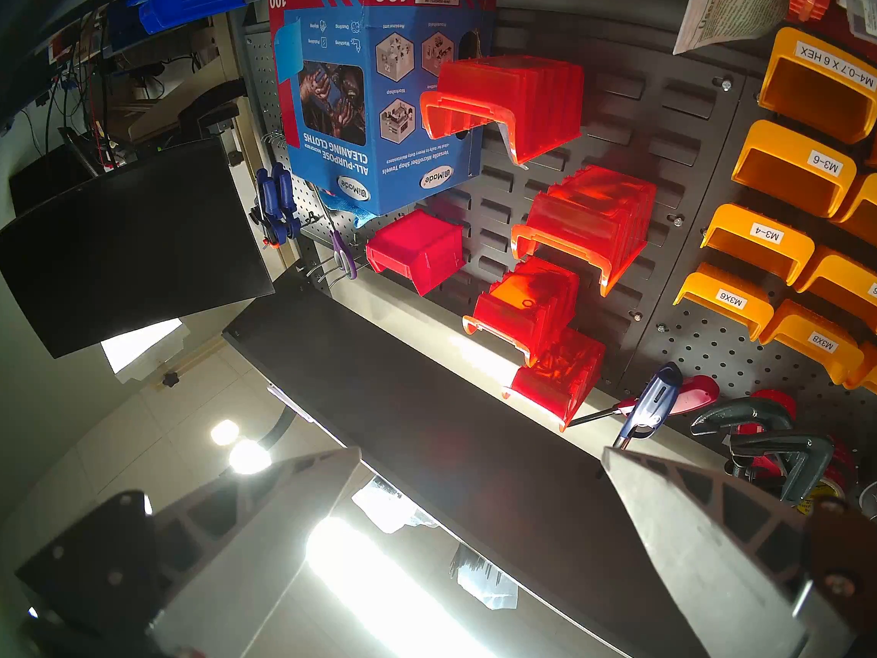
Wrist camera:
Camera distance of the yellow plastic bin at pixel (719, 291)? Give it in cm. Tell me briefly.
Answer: Close to 35.2 cm.
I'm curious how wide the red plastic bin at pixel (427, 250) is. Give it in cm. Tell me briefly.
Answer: Around 14.4 cm, I'd say.
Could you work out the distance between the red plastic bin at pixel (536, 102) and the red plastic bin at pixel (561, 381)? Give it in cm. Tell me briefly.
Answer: About 34.4 cm apart.
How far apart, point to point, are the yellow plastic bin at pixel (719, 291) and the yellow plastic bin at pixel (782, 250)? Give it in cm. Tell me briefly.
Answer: It comes to 7.2 cm.
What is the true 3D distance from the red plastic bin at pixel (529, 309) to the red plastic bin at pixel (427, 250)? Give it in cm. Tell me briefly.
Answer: Around 19.7 cm.
